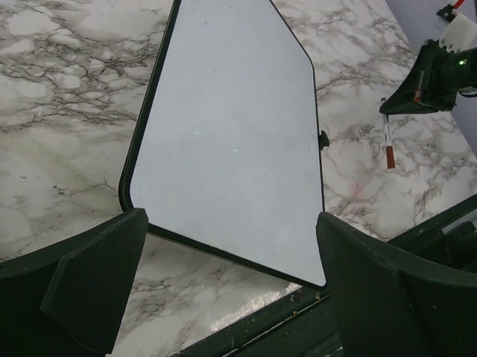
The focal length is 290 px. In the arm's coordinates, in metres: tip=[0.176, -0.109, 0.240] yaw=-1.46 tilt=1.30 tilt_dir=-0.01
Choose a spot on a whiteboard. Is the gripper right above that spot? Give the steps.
Whiteboard: at (230, 126)
Where the gripper would land: (194, 243)
Gap right in the image ≈ 0.033 m
Gap up in the image ≈ 0.119 m
Image right, in the arm's axes = (cos(yaw), sin(yaw)) = (cos(-1.46), sin(-1.46)) = (0.111, -0.994)
Image up, in the arm's axes = (-sin(yaw), cos(yaw)) = (0.994, 0.111)
Move = gap right * image right + gap up * image up = 0.033 * (0.111, -0.994) + 0.119 * (0.994, 0.111) = (0.122, -0.020) m
Goal = tip + move = (0.176, -0.109) + (0.122, -0.020) = (0.298, -0.129) m
Length of the move = sqrt(0.122^2 + (-0.020)^2) = 0.124 m
Lined up (within 0.02 m)? 0.124 >= 0.02, so no
